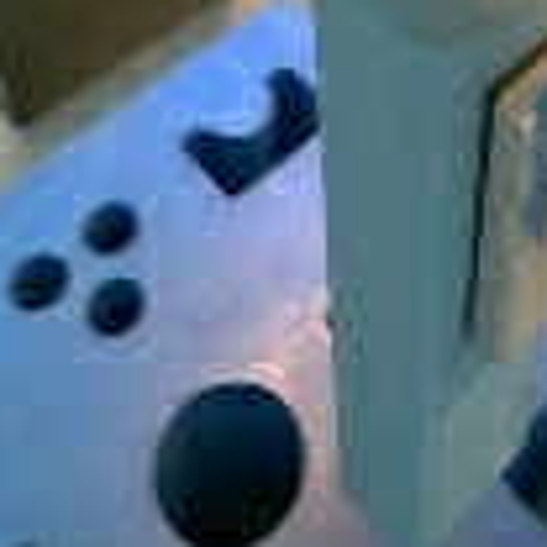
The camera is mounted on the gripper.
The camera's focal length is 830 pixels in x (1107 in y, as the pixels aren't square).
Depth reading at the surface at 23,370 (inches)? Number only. 10.1
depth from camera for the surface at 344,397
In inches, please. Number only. 6.6
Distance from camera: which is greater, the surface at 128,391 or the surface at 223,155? surface at 223,155
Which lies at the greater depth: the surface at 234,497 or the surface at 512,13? surface at 234,497
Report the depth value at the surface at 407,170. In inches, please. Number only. 5.1
